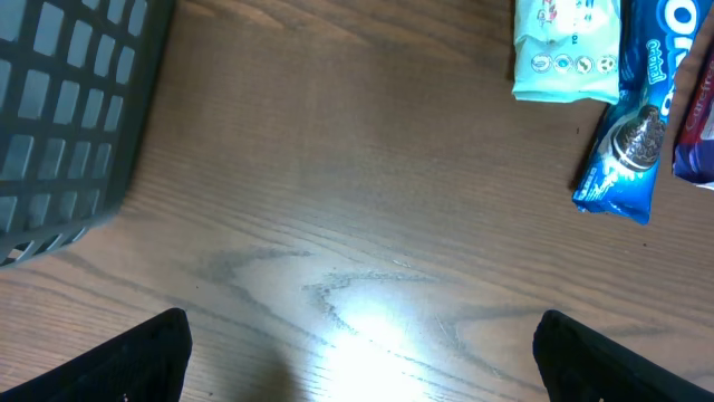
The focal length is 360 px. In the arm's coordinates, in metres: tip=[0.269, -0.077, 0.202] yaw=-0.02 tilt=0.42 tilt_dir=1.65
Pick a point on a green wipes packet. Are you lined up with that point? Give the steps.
Green wipes packet: pixel (566, 35)
Going straight down, the gripper lands at: (369, 232)
Gap right in the picture ≈ 0.144 m
Gap up in the picture ≈ 0.150 m
Picture right, in the arm's axes = (cos(yaw), sin(yaw)) = (cos(-0.02), sin(-0.02)) = (1.000, -0.020)
Picture up, in the arm's axes = (-sin(yaw), cos(yaw)) = (0.020, 1.000)
Move = gap right · picture right + gap up · picture up = 0.144 · (1.000, -0.020) + 0.150 · (0.020, 1.000) = (0.147, 0.147) m
Goal = tip + move = (0.269, -0.077) + (0.147, 0.147) = (0.416, 0.070) m
Distance to move = √(0.147² + 0.147²) = 0.208 m
Lined up (within 0.02 m)? 0.208 ≥ 0.02, so no
